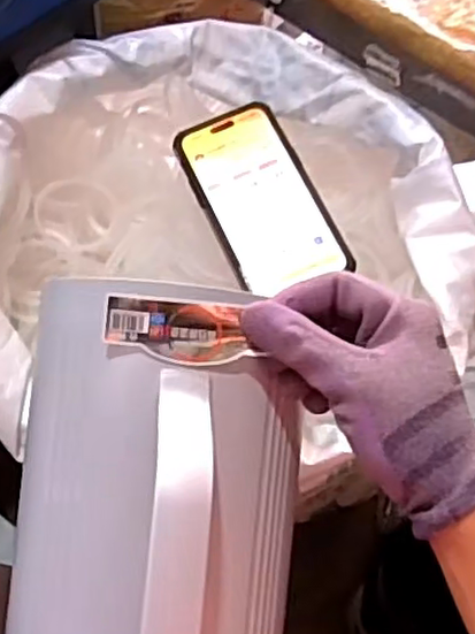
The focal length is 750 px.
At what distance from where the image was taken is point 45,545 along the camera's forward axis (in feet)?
1.267

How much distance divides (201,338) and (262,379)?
0.131ft

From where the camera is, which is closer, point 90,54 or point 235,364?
point 235,364

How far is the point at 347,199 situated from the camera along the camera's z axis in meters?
0.593

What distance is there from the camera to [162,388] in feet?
1.192

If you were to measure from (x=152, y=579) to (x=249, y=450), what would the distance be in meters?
0.091

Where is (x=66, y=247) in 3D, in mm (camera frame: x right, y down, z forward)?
(-135, -54, 583)

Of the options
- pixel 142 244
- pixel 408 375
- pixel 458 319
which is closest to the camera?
pixel 408 375

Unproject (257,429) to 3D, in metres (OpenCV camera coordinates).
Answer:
(0.010, 0.058, 0.389)

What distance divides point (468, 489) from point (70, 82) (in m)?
0.392

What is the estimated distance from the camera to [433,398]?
0.346 metres

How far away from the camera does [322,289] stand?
0.374 meters

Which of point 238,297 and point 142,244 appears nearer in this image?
point 238,297

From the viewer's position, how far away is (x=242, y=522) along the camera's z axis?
1.250ft

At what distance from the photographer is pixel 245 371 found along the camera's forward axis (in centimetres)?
38.0

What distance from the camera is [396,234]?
57.6 cm

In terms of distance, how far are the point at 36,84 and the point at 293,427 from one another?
31.1cm

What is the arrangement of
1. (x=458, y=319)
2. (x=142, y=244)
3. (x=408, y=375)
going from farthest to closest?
(x=142, y=244), (x=458, y=319), (x=408, y=375)

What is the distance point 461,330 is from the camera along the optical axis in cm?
52.4

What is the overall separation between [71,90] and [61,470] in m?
0.296

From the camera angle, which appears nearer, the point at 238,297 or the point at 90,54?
the point at 238,297

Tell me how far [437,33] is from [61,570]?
424 millimetres

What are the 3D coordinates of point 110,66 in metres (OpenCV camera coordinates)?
(-0.095, -0.187, 0.555)
